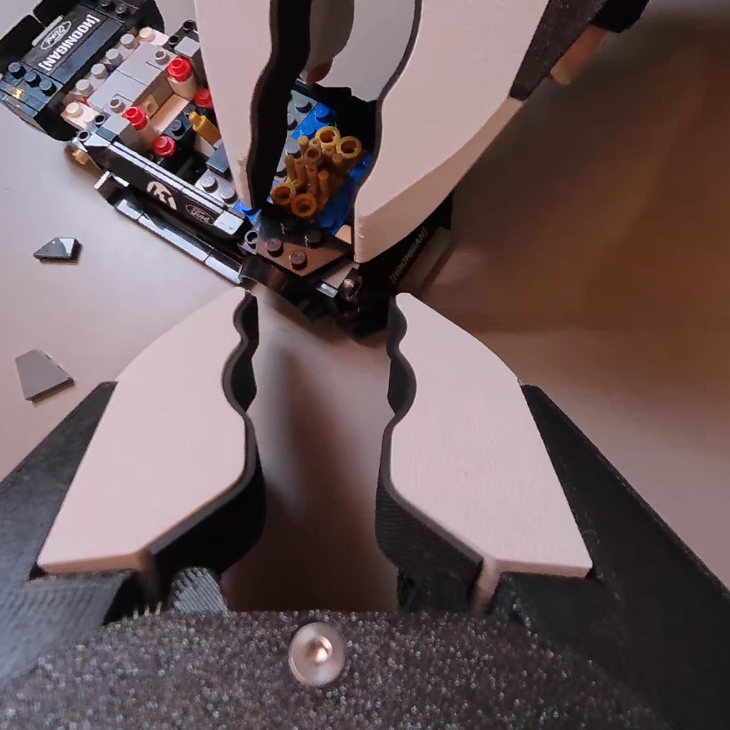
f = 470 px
Operator: How far back from the lens is the point at [572, 627]? Tell me briefly.
Robot: About 0.060m.
Operator: Determine the distance from the point at [551, 294] to the point at [572, 627]. Tell me briefly.
Robot: I'd say 0.117m.
Operator: How far does the point at [466, 301] lie from the point of view of this shot? Tell me briefly.
Robot: Looks like 0.157m.
Operator: I need to know which of the point at [246, 377] and the point at [76, 175] is farther from the camera. Tell me briefly.
Robot: The point at [76, 175] is further.
Operator: Guess how far the point at [551, 294] is from the lens. Tell me briefly.
Robot: 0.157m or so.
